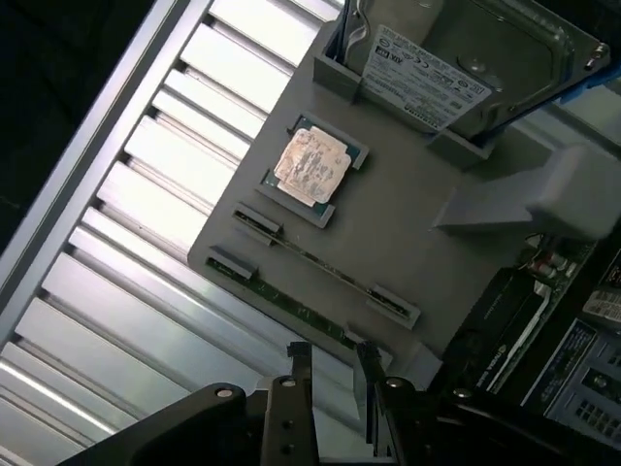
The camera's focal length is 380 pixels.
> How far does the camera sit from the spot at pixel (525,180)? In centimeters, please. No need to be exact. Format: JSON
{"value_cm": 17}
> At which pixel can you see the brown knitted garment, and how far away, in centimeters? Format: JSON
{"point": null, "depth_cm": null}
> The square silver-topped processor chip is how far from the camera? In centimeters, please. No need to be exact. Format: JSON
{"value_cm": 26}
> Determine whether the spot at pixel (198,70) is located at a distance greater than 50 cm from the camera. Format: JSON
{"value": false}
